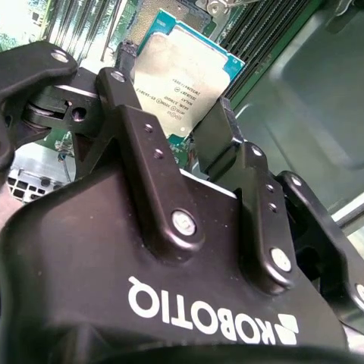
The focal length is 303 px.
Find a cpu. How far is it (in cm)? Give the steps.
Pixel: (188, 72)
Edges: (138, 56), (212, 105)
Span in pixels = √((212 - 138)² + (105 - 56)²) = 89 px
Real span ≈ 4.0 cm
Depth = focal length × real span / span in pixels = 303 × 4.0 / 89 = 13.6 cm
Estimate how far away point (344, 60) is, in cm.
18.4
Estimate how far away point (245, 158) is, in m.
0.106
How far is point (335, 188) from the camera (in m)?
0.155
